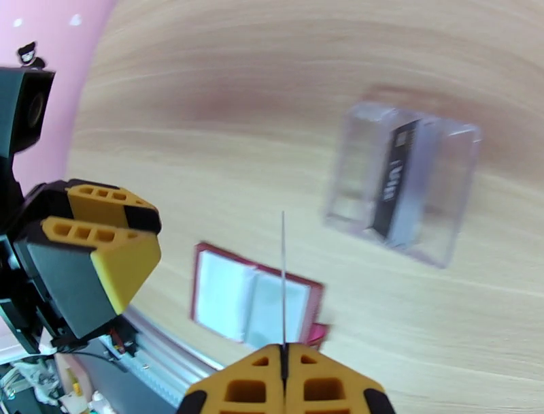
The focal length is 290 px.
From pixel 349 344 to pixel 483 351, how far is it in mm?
146

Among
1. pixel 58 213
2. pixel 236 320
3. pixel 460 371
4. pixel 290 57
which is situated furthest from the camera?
pixel 236 320

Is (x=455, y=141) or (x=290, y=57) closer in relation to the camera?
(x=455, y=141)

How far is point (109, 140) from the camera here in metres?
0.419

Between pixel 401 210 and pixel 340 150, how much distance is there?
105 millimetres

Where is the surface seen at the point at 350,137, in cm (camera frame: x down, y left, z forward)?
(-7.0, -6.3, 25.5)

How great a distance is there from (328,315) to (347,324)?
0.021m

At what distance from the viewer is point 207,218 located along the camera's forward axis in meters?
0.327

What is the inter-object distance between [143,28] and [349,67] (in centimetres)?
39.9

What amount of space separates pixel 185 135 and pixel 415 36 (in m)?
0.293

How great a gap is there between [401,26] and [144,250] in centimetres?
29.7

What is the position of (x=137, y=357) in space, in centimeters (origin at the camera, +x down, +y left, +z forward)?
(25.8, 26.2, 41.3)

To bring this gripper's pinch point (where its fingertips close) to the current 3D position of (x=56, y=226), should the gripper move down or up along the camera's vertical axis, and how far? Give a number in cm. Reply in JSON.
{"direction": "up", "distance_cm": 4.3}

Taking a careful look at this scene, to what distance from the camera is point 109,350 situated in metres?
0.458

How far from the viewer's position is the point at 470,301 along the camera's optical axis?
0.695ft

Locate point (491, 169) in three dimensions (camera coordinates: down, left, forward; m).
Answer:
(-0.040, -0.187, 0.201)

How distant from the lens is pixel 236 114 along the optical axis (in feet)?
1.002

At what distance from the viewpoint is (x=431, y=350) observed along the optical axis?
8.94 inches

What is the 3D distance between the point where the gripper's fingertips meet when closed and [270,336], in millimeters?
218

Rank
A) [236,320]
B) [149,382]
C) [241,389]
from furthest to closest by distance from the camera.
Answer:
[149,382]
[236,320]
[241,389]

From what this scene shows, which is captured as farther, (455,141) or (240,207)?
(240,207)

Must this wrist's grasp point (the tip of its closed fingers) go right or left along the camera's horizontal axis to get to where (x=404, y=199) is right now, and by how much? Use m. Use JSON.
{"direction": "right", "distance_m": 0.077}

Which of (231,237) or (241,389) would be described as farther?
(231,237)

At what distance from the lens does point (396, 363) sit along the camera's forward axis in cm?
24.2

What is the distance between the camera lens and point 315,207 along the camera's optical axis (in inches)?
10.74

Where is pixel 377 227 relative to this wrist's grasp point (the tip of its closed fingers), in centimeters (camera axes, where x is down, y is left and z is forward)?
(-3.8, -7.0, 12.0)

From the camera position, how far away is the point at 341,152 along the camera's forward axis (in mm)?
260
